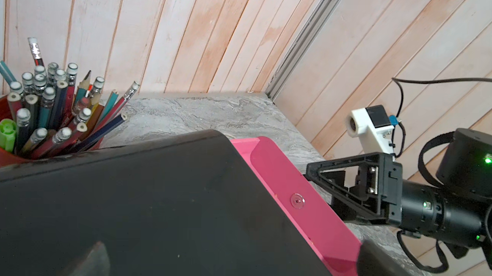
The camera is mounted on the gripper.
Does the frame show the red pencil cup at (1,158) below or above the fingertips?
above
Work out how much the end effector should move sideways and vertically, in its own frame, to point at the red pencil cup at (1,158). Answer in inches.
7.2 inches left and 1.4 inches down
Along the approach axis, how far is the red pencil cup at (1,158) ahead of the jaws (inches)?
approximately 4.1 inches
